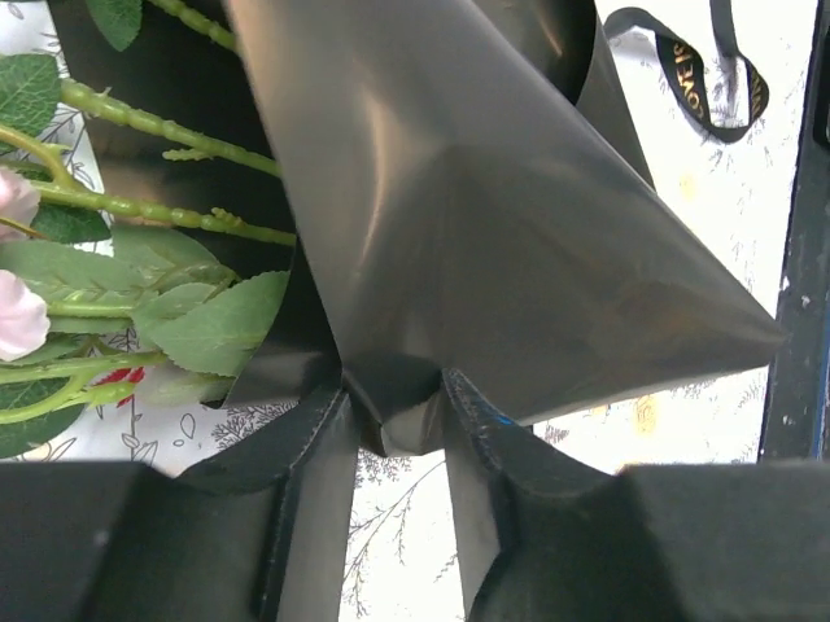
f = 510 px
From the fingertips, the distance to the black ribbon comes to 12 inches.
